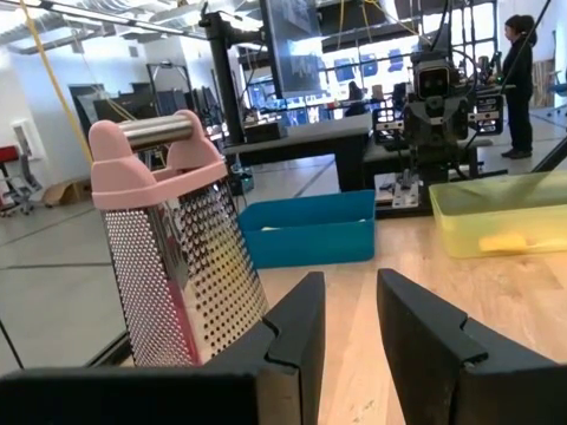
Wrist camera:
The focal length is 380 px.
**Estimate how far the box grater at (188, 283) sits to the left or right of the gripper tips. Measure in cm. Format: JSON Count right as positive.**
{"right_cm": -11.9}

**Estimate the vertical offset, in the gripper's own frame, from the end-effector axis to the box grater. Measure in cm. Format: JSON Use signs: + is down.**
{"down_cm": 11.5}

